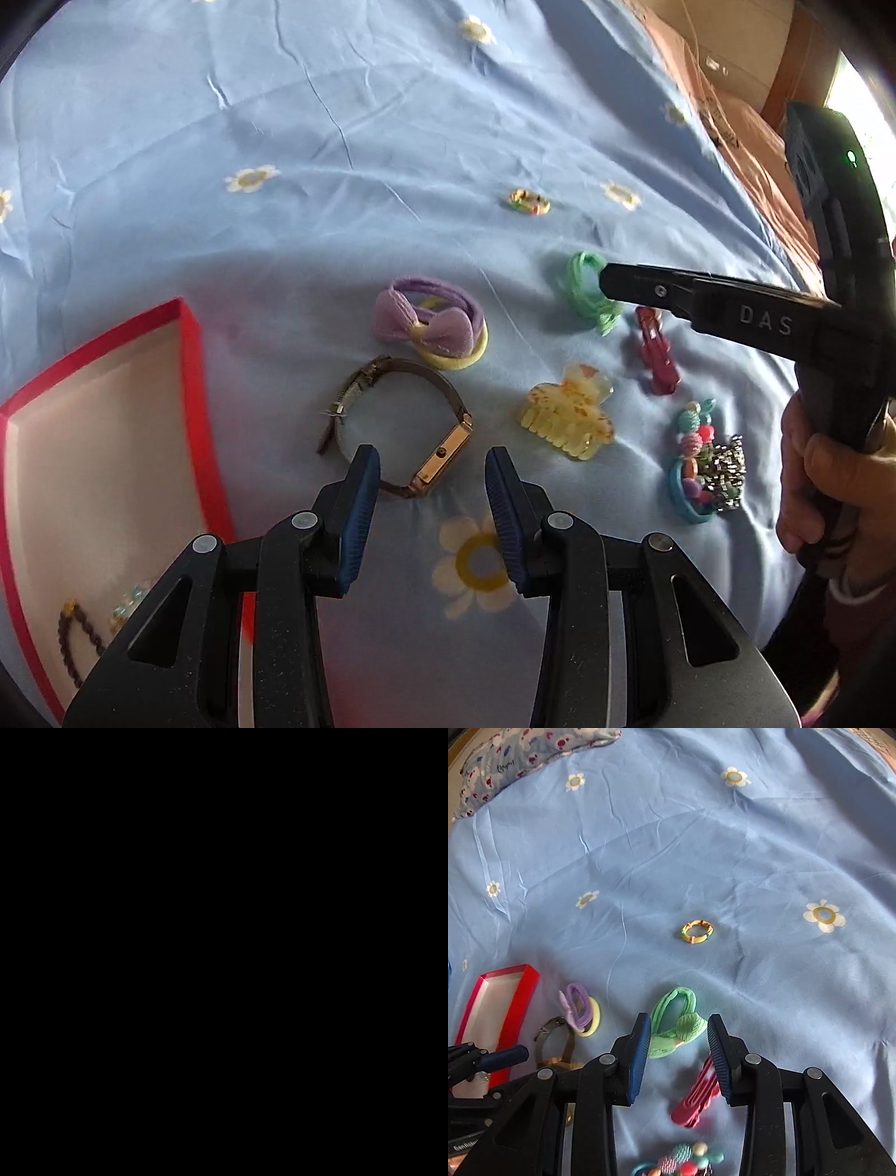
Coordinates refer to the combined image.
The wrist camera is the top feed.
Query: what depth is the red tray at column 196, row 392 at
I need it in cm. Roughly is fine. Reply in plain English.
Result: The distance from the camera to the red tray at column 196, row 392 is 13 cm.
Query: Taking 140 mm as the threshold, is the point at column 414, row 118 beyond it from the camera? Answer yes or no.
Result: yes
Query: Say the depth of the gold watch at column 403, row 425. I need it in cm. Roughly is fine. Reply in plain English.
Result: The z-distance from the camera to the gold watch at column 403, row 425 is 15 cm.
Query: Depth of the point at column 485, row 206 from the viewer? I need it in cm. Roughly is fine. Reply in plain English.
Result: The camera sees the point at column 485, row 206 at a depth of 22 cm.
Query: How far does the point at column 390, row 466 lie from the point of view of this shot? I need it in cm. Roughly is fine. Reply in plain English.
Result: Relative to the camera, the point at column 390, row 466 sits at a depth of 14 cm.
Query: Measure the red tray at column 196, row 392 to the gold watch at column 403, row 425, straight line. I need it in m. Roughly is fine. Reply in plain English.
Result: From the red tray at column 196, row 392 to the gold watch at column 403, row 425 it is 0.10 m.
